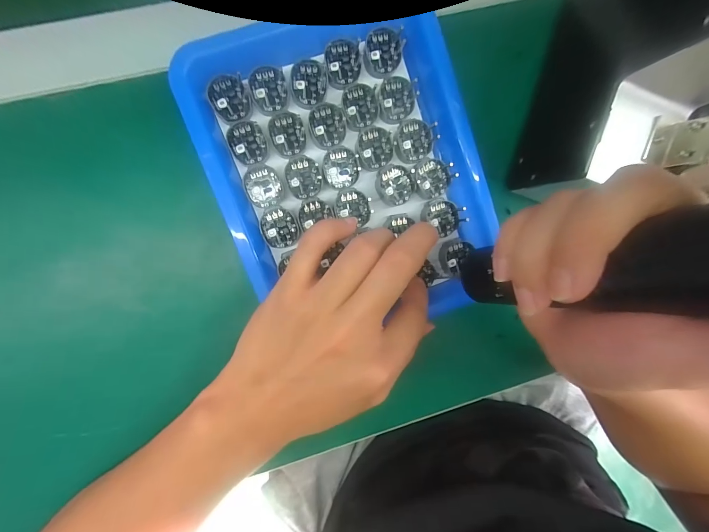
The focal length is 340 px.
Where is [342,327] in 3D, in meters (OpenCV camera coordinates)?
(-0.006, 0.030, 0.166)

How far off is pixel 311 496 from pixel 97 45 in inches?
17.14

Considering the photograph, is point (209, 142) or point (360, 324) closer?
point (360, 324)

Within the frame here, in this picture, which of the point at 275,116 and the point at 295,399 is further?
the point at 275,116

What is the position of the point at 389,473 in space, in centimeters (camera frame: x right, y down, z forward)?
(3.4, 20.1, 32.7)

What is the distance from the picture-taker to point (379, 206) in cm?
24.8

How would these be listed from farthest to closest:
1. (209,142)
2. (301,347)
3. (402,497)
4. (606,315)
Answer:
(402,497) > (209,142) > (301,347) > (606,315)

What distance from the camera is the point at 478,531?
250 millimetres

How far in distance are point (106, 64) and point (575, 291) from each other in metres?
0.346

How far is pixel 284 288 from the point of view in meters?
0.186

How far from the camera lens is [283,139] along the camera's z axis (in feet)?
0.739

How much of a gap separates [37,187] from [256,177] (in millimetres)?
150

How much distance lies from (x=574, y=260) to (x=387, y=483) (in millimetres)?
286

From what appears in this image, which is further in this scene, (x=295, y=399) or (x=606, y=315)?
(x=295, y=399)

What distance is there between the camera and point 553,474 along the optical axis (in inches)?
11.79

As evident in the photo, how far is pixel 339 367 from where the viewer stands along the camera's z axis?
0.173 m

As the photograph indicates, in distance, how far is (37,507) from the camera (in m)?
0.251

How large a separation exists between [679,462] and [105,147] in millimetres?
449

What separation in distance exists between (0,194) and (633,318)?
0.364 metres

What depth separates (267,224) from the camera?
22.9cm

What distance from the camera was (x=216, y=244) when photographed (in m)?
0.236

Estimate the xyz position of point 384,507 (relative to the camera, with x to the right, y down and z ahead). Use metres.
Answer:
(0.025, 0.208, 0.292)

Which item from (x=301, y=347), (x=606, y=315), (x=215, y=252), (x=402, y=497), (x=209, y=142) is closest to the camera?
(x=606, y=315)
